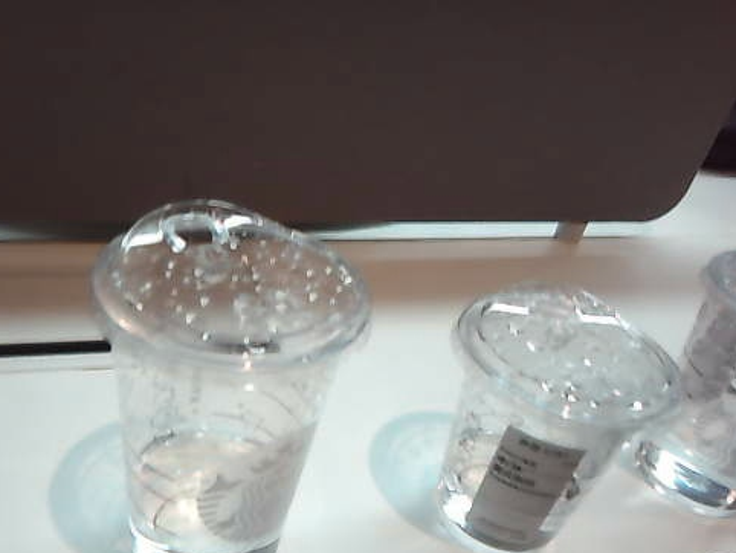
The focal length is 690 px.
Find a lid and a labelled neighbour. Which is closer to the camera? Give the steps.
Lid: at (231, 284), depth: about 23.1 cm
Labelled neighbour: at (552, 420), depth: about 27.7 cm
Compare the depths: 23.1 < 27.7
Answer: lid
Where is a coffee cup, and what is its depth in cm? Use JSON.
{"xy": [228, 404], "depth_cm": 22.0}
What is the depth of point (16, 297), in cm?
47.0
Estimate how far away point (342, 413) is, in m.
0.417
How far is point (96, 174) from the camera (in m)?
0.505
